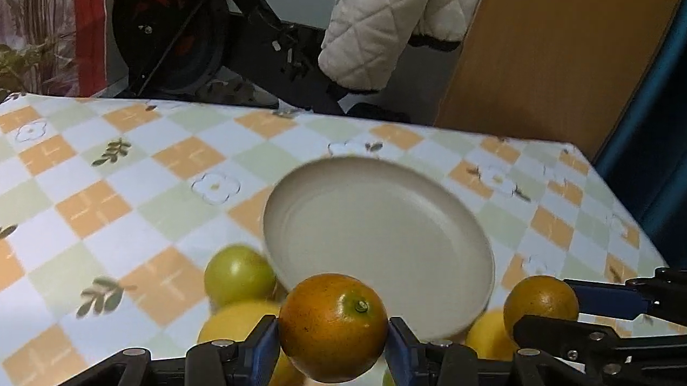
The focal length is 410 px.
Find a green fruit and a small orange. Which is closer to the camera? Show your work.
Green fruit: pixel (238, 275), depth ≈ 25.1 cm
Small orange: pixel (331, 316), depth ≈ 13.7 cm
Compare the depths: 13.7 < 25.1
Closer to the camera: small orange
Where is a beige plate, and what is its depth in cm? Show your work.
Position in the image: (367, 218)
Endpoints: (268, 198), (493, 283)
Apparent size = sqrt((493 - 268)^2 + (283 - 198)^2) = 241 px
True size ≈ 19.8 cm
Depth = focal length * true size / apparent size = 410 * 19.8 / 241 = 33.7 cm
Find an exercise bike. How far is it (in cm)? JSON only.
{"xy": [175, 26], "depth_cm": 104.7}
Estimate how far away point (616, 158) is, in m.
0.597
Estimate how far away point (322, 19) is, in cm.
121.9
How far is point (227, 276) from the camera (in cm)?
25.0
